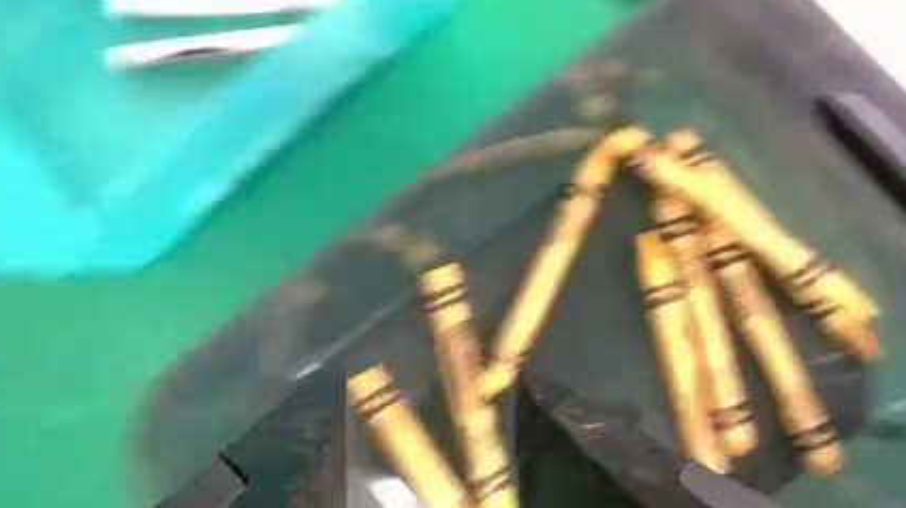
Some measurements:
Operator: What is the fingertip distance to the grey bin near (896, 191)?
1: 22.6 centimetres 2: 14.2 centimetres
Robot: 2
